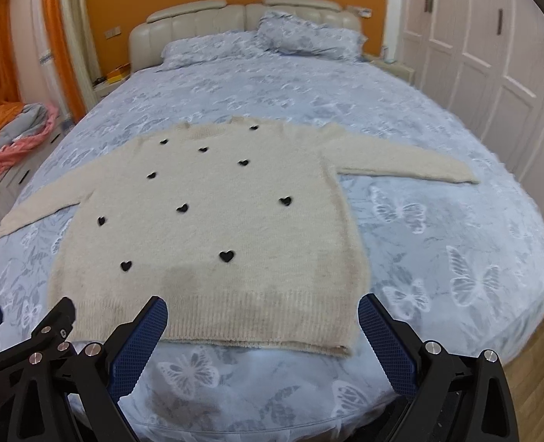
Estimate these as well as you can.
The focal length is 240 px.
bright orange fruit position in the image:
Bright orange fruit not visible.
